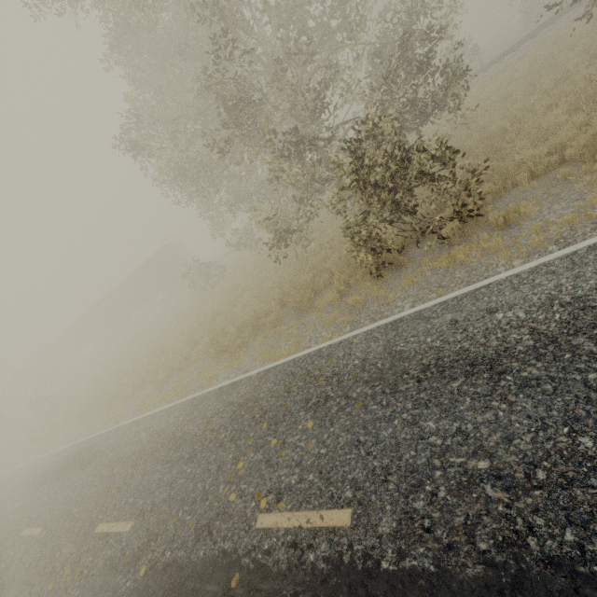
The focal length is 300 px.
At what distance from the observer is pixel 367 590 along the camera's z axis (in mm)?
2857

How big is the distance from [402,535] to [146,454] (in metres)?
7.42

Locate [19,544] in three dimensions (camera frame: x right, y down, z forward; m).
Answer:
(-8.09, 7.12, 8.65)

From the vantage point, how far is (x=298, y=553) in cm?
352

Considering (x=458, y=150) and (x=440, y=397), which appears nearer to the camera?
(x=440, y=397)

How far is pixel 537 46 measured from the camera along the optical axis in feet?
57.4

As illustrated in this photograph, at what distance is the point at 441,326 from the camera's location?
5031mm

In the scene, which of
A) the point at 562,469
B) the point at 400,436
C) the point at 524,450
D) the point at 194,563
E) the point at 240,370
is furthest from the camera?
the point at 240,370

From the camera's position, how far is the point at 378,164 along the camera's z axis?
6145 millimetres

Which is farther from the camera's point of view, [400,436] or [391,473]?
[400,436]

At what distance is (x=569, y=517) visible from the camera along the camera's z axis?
7.90ft

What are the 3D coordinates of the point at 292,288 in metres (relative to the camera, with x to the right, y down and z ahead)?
(-0.23, -0.36, 11.12)

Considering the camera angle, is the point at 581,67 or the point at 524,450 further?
the point at 581,67

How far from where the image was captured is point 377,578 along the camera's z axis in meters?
2.88

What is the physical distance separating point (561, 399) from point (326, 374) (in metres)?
3.60

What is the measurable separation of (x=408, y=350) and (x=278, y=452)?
2786 millimetres

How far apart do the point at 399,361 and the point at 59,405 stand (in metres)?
30.7

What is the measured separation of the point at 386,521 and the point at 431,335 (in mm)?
2839

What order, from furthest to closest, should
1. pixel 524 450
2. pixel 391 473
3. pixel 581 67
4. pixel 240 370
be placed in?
pixel 581 67 > pixel 240 370 > pixel 391 473 > pixel 524 450

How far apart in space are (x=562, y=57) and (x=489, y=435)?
670 inches

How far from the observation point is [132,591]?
465cm

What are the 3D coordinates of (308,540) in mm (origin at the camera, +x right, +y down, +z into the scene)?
(117, 2894, 3568)
